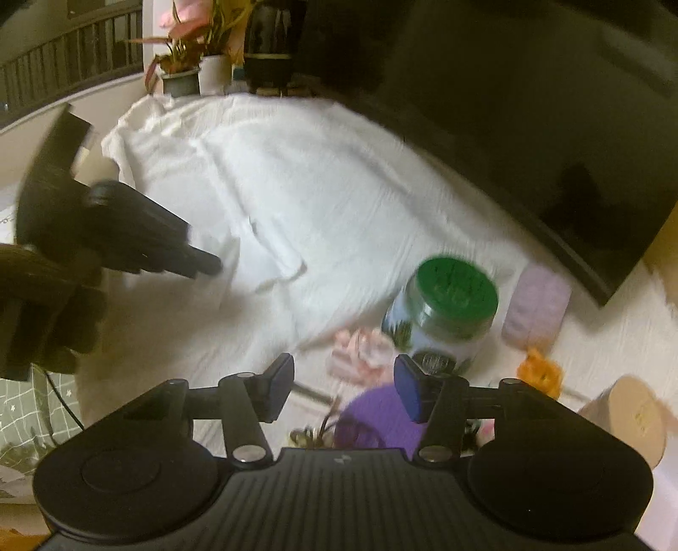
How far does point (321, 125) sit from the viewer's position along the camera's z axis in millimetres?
454

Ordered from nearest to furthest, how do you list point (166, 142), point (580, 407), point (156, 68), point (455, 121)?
point (580, 407) < point (455, 121) < point (166, 142) < point (156, 68)

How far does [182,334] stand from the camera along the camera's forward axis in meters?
0.24

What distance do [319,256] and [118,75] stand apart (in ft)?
8.34

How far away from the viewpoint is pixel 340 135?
0.43 m

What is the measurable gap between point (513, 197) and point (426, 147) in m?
0.14

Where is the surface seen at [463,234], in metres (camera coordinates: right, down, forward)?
(0.133, -0.057, 0.323)

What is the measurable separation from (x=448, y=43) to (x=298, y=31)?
1.595ft

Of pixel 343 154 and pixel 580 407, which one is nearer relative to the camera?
pixel 580 407

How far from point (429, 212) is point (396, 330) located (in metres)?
0.16

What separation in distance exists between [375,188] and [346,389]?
0.22m

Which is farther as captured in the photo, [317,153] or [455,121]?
[317,153]

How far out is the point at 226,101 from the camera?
52.0 centimetres

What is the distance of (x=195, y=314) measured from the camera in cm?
25.9

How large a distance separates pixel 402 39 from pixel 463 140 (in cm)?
18.2

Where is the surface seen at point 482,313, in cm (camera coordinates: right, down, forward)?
(9.4, 1.7, 19.6)

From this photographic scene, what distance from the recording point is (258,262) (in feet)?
1.01

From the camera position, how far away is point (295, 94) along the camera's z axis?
0.68 metres

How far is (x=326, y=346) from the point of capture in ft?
0.83

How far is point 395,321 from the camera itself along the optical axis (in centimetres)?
23.4

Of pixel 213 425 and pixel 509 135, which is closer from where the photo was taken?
pixel 213 425

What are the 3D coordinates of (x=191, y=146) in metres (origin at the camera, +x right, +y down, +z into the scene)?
(-0.269, -0.253, 0.483)

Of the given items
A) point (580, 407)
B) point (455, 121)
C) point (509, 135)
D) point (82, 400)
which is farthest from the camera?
point (455, 121)
